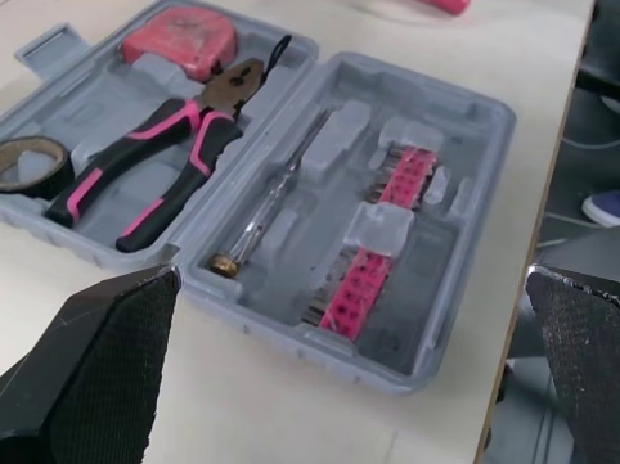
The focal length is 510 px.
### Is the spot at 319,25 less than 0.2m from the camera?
no

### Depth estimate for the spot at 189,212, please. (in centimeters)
24.3cm

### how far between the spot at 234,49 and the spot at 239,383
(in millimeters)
221mm

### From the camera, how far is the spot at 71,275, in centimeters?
22.8cm

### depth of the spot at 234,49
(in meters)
0.333m

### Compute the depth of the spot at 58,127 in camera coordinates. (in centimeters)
27.9cm

